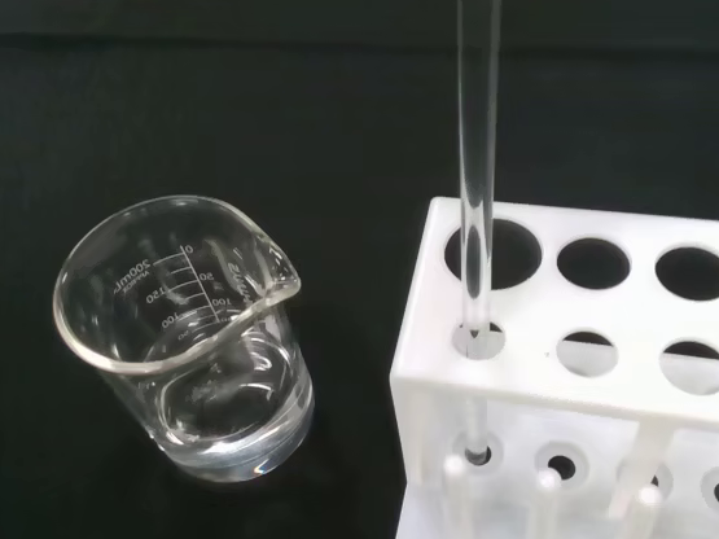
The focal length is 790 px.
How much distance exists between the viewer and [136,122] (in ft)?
1.441

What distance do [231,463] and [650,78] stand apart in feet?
0.953

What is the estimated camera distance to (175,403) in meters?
0.247

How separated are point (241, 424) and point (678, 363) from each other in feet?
0.558

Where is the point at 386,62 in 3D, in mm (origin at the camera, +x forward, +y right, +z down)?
(446, 15, -116)

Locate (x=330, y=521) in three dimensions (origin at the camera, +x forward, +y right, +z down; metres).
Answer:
(0.292, -0.011, 0.093)

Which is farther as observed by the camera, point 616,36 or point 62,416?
point 616,36

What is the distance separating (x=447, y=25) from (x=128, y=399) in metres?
0.302

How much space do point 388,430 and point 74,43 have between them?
1.066 ft

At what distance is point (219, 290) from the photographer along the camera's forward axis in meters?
0.304

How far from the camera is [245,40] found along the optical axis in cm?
47.2

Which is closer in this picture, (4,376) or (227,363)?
(227,363)

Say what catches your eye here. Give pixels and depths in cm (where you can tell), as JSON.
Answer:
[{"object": "clear glass beaker", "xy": [188, 338]}, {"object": "thin clear glass rod", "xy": [477, 163]}, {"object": "white test tube rack", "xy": [622, 384], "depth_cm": 21.5}]

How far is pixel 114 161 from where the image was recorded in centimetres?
42.2

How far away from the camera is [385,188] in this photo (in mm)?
389

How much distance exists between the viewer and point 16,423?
0.333 m

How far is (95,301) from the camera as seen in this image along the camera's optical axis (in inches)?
10.37

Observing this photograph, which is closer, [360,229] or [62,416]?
[62,416]
